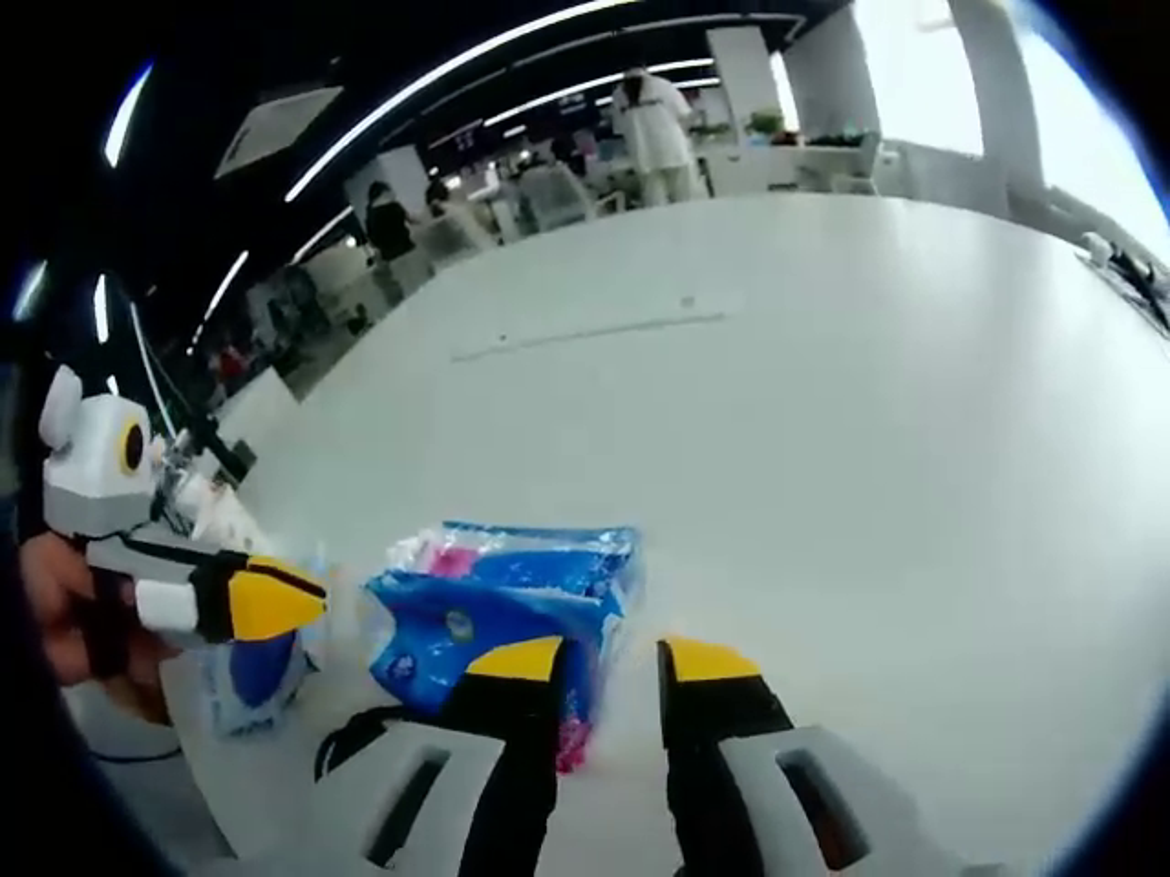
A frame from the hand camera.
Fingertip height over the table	0.03m.
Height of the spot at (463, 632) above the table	0.02m.
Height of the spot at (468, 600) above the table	0.03m.
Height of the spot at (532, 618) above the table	0.03m.
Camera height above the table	0.16m.
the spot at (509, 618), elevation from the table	0.03m.
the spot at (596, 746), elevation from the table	0.00m.
